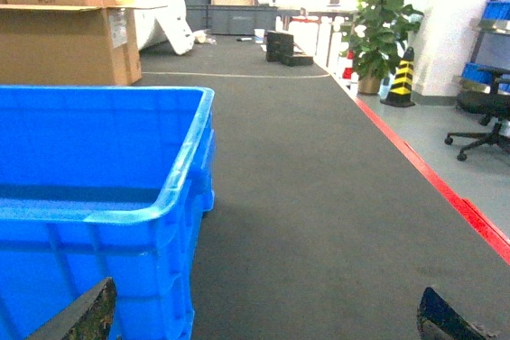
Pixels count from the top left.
Taken left-right from the claw, the box at pixel (51,255) is located 5.2 in left.
Projected onto the approach axis, the distance from the fingertips to the box at pixel (51,255) comes to 4.7 in.
